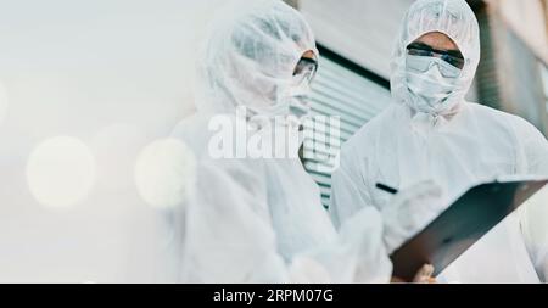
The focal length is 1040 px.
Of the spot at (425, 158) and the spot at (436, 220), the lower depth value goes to the spot at (436, 220).
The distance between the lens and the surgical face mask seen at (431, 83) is two hundred thirty-four centimetres.
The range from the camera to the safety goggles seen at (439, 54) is two hundred thirty-six centimetres.
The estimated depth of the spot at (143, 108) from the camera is two hundred eighteen centimetres.
